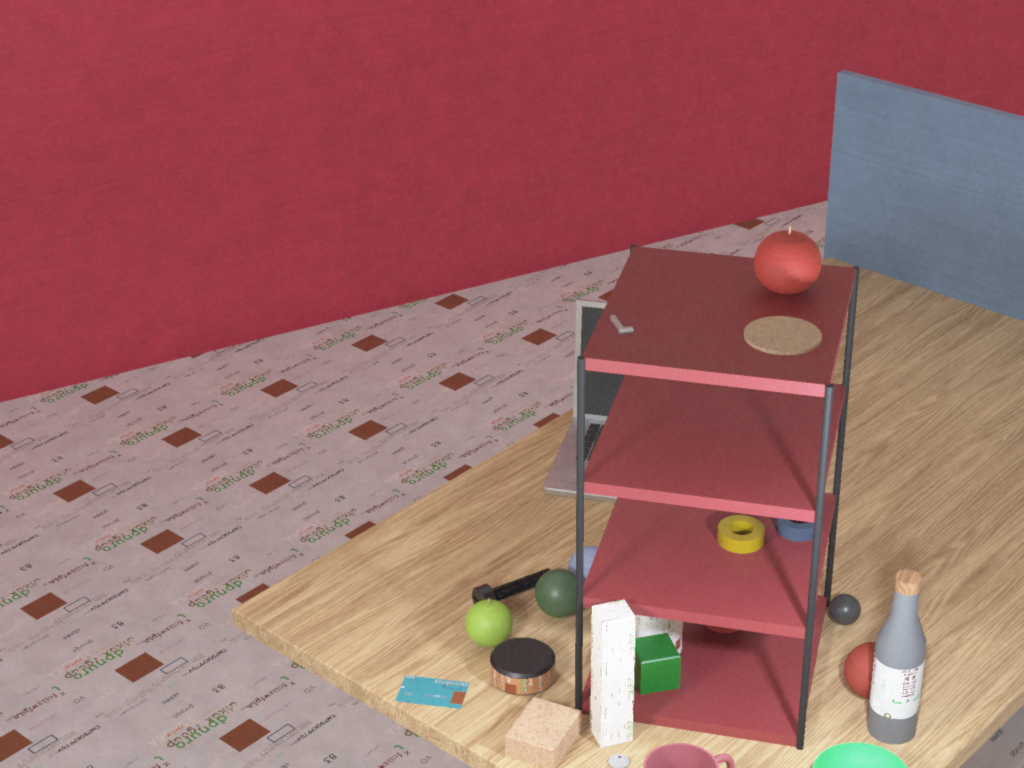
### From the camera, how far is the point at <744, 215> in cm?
551 cm

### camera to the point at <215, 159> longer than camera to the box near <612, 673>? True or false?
true

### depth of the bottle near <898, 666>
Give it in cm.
227 cm

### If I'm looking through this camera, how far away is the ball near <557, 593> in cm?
252 cm

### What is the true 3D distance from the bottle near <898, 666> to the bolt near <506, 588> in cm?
57 cm

